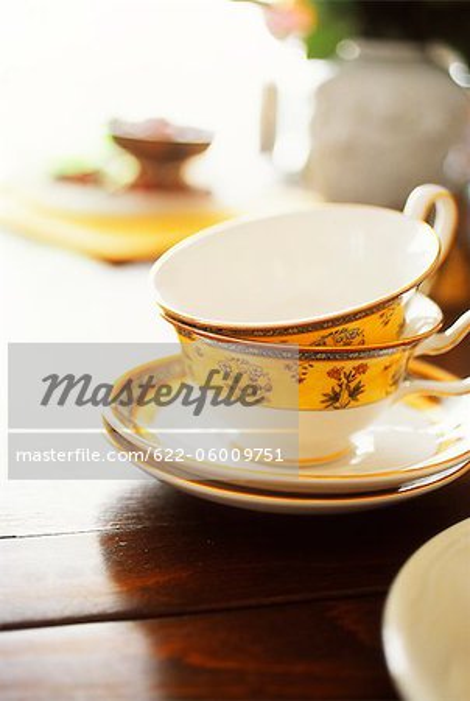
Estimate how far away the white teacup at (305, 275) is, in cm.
76.9
